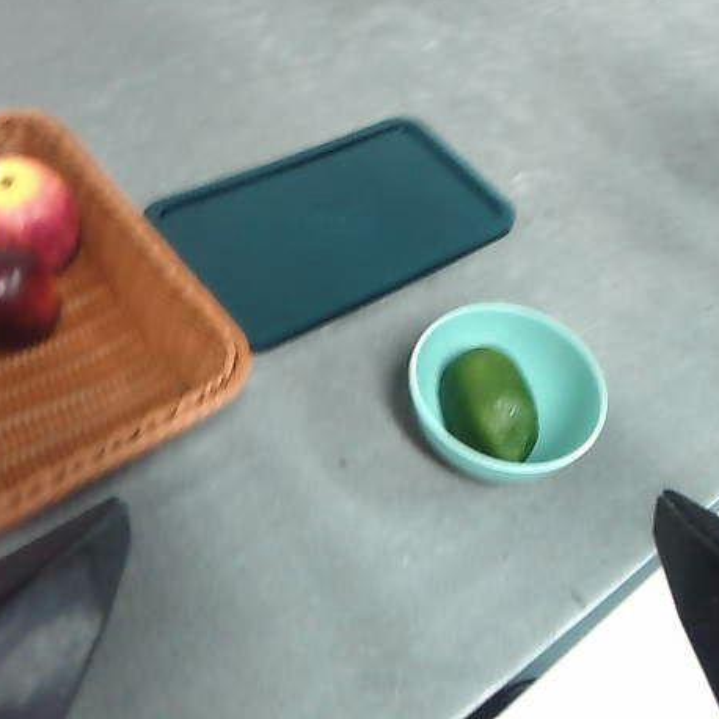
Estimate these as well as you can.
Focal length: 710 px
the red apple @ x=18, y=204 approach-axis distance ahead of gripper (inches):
13.3
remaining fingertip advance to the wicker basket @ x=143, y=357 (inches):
12.8
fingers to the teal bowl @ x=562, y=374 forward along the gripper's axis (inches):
12.9
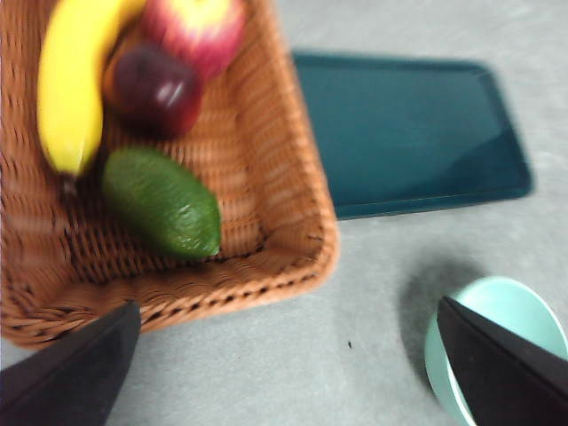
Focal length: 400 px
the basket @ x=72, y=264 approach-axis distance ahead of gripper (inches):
4.8
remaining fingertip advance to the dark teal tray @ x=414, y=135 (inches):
11.4
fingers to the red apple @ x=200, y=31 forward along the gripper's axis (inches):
7.3
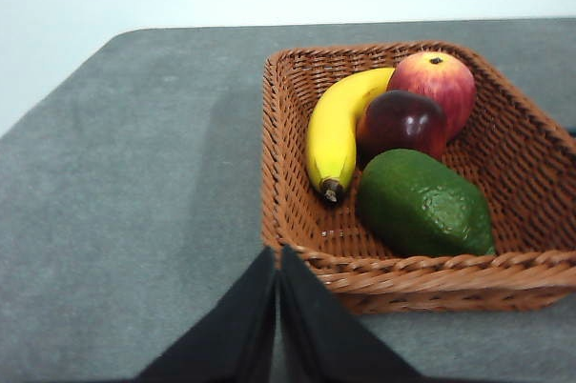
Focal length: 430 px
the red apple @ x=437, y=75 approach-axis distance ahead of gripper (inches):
8.9
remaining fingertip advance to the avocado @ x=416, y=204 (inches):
4.2
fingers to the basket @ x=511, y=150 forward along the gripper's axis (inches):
7.2
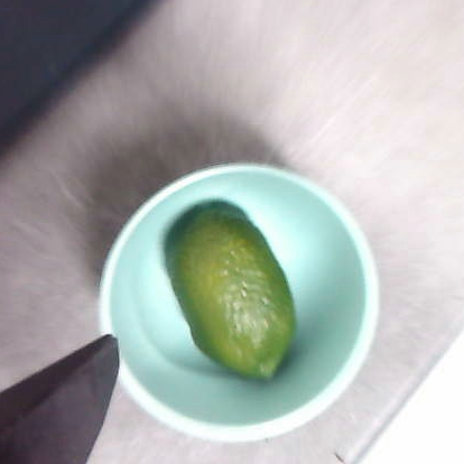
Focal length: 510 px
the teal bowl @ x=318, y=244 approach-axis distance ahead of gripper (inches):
5.3
